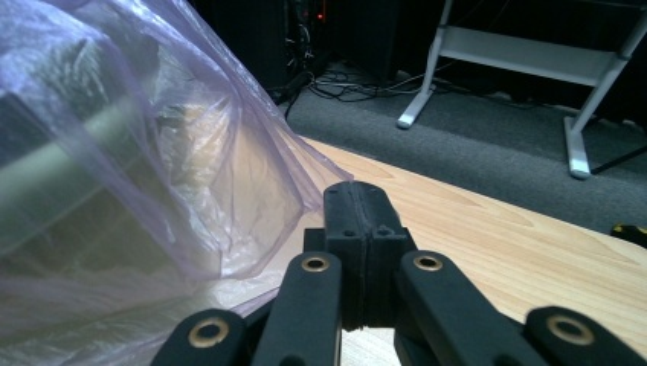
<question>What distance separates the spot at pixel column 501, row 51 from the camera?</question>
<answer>The camera is 160.5 cm from the spot at pixel column 501, row 51.</answer>
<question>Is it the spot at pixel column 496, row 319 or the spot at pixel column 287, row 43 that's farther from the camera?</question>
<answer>The spot at pixel column 287, row 43 is deeper.</answer>
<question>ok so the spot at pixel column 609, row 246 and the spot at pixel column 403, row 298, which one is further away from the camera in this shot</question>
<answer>That would be the spot at pixel column 609, row 246.</answer>
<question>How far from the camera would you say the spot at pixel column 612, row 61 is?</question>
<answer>141.3 cm or so.</answer>
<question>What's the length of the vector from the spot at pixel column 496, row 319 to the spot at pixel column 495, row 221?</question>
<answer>About 30.2 cm, straight-line.</answer>
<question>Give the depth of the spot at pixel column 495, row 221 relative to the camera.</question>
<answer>32.2 cm from the camera.</answer>
